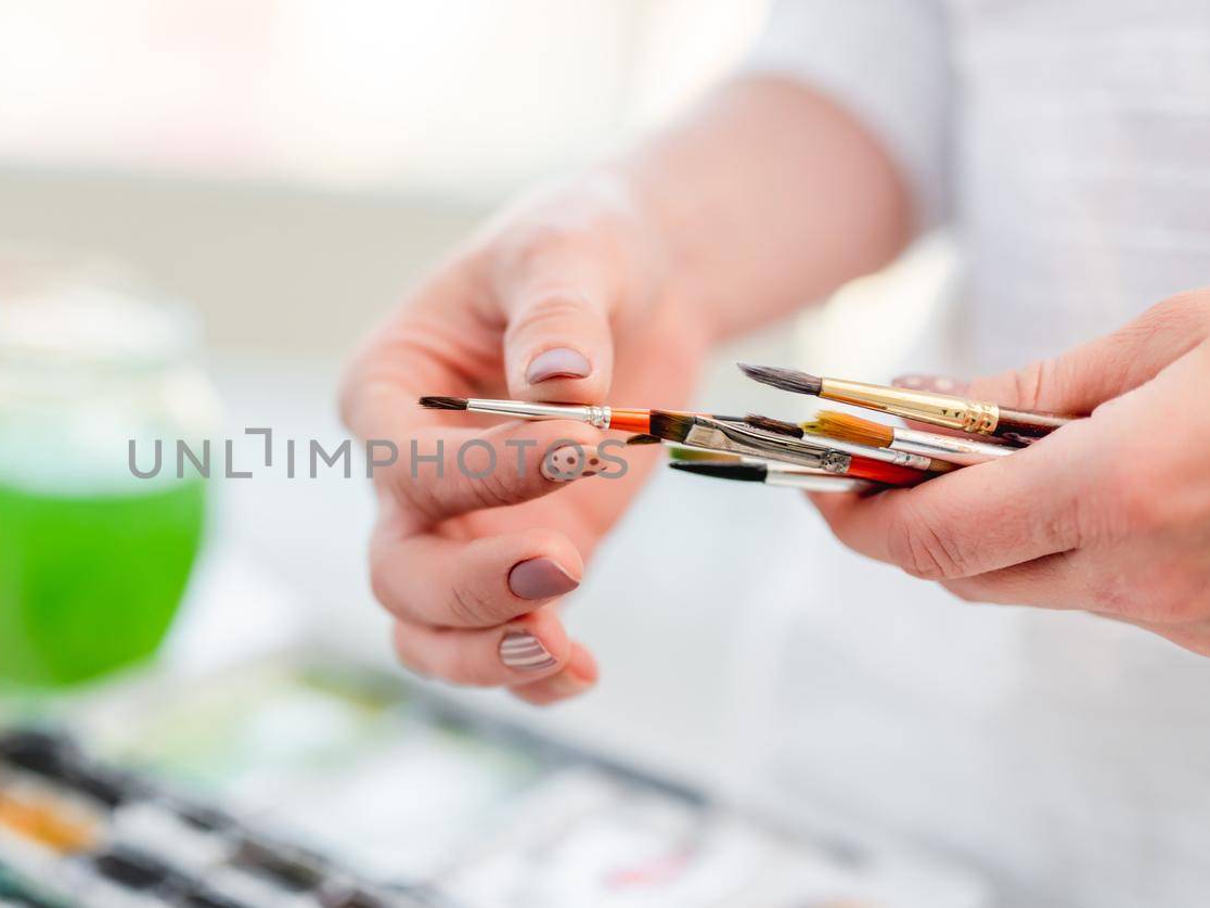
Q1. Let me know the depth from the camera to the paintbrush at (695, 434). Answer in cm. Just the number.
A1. 42.0

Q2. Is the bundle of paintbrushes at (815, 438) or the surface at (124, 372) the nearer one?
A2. bundle of paintbrushes at (815, 438)

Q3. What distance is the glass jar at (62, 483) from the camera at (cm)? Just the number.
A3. 62.0

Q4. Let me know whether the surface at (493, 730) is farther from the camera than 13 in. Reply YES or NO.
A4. YES

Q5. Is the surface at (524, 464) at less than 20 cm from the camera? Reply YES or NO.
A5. NO

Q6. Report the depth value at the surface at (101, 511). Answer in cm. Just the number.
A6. 62.0

